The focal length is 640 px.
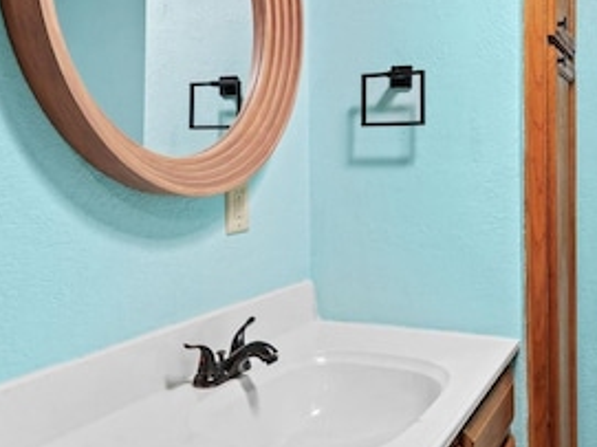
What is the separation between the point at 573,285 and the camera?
6.46 feet

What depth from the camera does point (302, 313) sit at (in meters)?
1.62

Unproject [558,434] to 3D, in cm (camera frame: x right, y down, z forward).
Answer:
(70, 55, 175)

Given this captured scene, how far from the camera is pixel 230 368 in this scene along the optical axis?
1.24m

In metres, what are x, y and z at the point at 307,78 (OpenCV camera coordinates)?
(0.02, -0.37, 1.61)

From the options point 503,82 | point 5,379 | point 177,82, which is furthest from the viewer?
point 503,82

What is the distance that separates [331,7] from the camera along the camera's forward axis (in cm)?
158

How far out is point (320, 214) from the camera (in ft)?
5.44

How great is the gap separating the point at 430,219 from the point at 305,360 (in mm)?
442

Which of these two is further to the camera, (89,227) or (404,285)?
(404,285)

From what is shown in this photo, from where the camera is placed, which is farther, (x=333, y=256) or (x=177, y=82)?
(x=333, y=256)

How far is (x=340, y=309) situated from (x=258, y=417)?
489mm

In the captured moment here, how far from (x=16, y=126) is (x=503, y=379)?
3.45ft

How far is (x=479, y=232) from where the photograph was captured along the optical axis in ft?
4.90

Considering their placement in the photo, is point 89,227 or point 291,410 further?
point 291,410

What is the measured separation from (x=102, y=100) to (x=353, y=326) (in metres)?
0.86

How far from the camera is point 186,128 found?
1223 millimetres

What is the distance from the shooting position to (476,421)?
1173 millimetres

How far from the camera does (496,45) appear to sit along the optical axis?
1418mm

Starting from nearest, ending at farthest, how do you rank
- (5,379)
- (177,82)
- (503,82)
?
(5,379) → (177,82) → (503,82)

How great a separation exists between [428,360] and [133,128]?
0.74 meters

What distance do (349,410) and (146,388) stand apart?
0.42m

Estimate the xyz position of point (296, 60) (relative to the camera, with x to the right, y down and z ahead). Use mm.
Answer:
(-3, -389, 1493)
